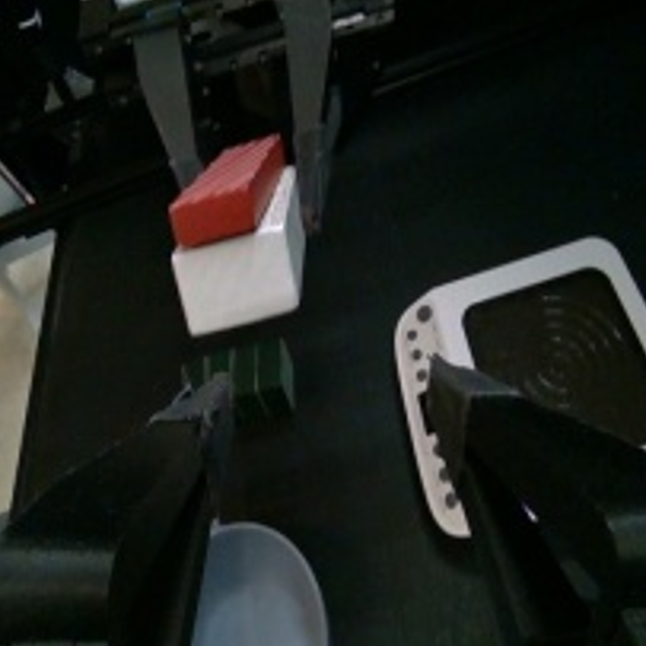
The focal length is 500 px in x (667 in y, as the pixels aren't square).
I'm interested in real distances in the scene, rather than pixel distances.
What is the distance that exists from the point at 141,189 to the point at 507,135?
41.5 cm

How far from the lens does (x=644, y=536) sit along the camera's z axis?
7.3 centimetres

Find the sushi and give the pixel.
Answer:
[233,227]

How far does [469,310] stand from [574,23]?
0.337 meters

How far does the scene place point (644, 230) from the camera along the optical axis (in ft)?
1.390

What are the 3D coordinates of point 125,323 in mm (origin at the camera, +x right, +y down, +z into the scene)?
(-200, 0, 499)

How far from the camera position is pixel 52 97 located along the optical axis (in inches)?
25.82

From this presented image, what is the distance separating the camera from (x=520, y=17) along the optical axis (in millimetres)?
591

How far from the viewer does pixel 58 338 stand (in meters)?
0.509

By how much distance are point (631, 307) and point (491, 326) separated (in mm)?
102

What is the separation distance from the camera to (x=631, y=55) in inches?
20.91

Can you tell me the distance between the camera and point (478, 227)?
46.2 centimetres

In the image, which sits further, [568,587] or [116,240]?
[116,240]

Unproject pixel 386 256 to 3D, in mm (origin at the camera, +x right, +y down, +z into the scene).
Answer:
(59, -47, 469)

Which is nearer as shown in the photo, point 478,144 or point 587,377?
point 587,377

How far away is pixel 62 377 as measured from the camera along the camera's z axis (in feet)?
1.588

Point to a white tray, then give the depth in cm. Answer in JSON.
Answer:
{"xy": [552, 373], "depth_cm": 37.4}

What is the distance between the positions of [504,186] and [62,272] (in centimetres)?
47.8

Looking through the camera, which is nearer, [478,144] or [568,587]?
[568,587]
